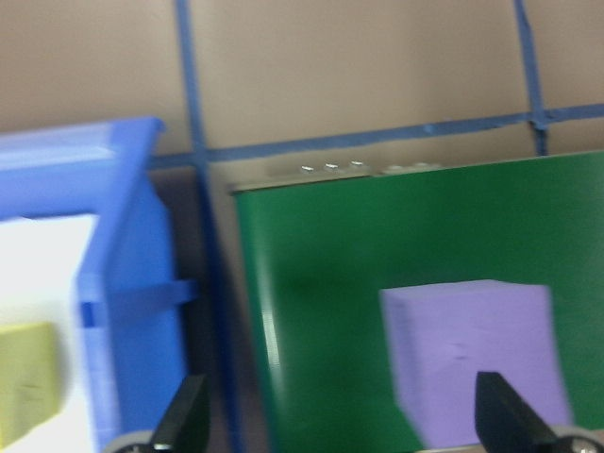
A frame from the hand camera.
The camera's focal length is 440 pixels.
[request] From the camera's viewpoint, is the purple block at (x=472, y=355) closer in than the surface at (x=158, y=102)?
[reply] yes
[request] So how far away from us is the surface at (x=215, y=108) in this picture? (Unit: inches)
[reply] 12.2 in
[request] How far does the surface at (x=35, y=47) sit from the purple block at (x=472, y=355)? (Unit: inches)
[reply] 13.9 in
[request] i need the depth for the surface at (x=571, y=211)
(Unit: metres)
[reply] 0.234 m
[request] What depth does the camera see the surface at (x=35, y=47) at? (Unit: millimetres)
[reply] 316 mm
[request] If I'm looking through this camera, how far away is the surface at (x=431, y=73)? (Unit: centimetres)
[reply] 30.5 cm
